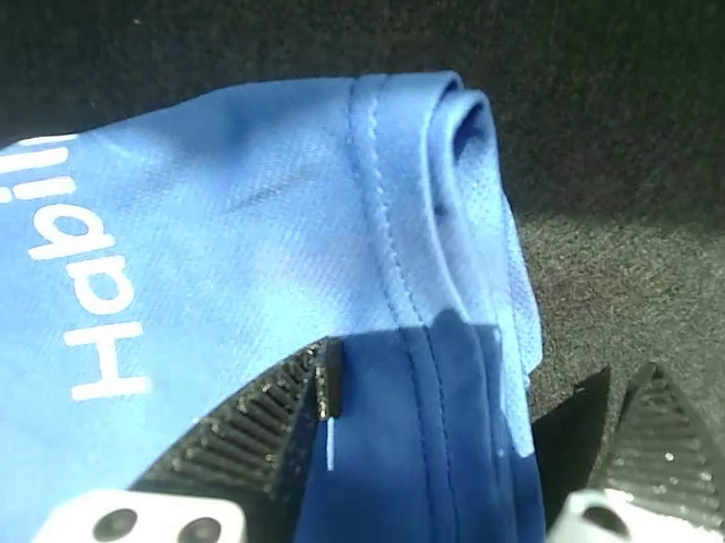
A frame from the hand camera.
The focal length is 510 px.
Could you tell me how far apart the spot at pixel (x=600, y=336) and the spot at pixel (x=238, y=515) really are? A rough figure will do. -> 11 centimetres
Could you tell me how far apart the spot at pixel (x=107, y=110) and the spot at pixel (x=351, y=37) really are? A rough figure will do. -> 7 centimetres
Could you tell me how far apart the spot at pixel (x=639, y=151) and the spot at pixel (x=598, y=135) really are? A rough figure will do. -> 1 centimetre
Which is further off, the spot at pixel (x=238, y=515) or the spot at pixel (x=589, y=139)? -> the spot at pixel (x=589, y=139)
